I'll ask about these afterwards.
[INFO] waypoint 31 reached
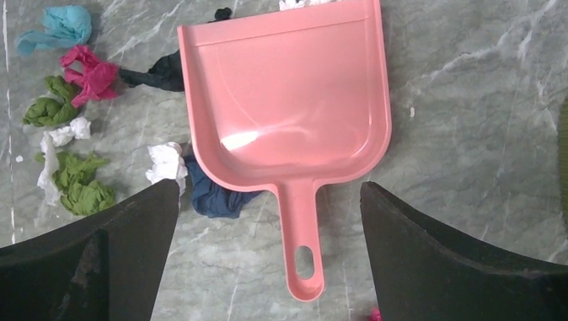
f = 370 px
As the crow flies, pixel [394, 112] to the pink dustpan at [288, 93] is 3.2 in.
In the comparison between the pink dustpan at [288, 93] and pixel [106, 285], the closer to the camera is pixel [106, 285].
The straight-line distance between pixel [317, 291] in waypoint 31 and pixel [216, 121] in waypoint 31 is 5.6 in.
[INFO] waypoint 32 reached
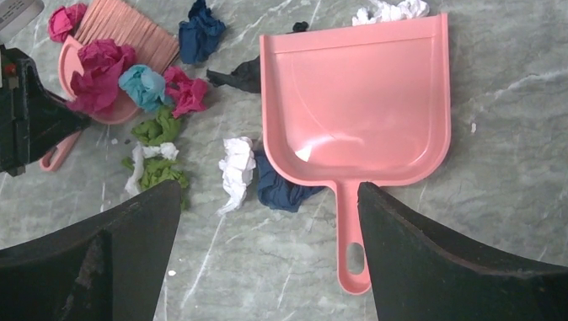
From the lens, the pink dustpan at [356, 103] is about 11.6 in away.
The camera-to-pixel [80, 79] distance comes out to 13.3 in.
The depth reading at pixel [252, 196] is 12.9 in.
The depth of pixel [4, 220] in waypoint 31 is 12.5 in.
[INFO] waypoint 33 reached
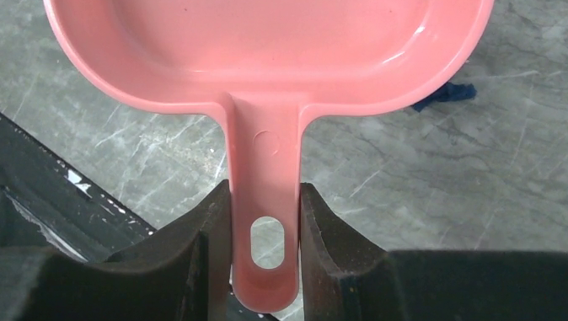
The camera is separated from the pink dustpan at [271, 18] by 5.1 in.
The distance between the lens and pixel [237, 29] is 5.1 in.
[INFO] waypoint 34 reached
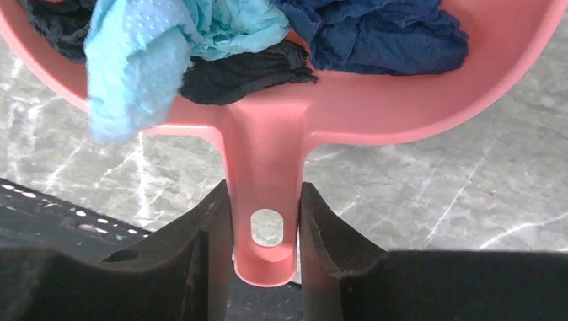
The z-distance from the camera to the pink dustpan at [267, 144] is 4.7 in.
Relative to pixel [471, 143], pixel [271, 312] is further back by 3.3 in.
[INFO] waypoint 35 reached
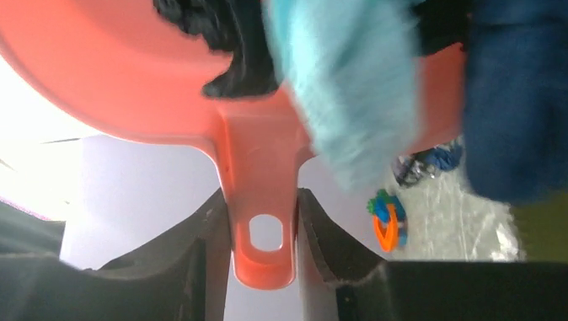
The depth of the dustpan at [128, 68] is 4.6 in.
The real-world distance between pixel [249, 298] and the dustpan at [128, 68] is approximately 37.0 in.
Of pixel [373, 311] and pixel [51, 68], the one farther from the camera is pixel [51, 68].
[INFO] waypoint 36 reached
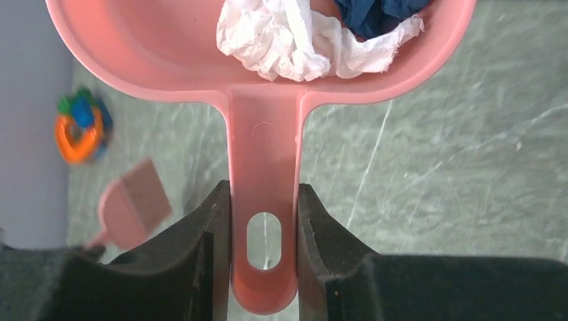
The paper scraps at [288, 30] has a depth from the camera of 4.8 in.
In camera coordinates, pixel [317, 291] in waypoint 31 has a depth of 10.0 in.
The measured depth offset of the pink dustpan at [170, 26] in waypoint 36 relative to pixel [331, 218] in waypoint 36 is 1.6 in.
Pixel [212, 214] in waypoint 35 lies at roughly 4.1 in from the camera.
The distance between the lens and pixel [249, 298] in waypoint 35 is 38.2 in.
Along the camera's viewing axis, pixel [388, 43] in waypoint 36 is 4.9 in out.
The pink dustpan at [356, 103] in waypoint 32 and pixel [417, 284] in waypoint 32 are 8.9 in apart.
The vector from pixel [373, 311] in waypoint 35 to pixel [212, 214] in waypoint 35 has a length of 2.8 in.
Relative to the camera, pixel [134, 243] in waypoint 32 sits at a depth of 4.2 in.
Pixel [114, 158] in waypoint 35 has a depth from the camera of 44.2 in.
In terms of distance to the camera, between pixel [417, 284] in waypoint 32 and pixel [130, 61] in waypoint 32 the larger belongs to pixel [130, 61] in waypoint 32.
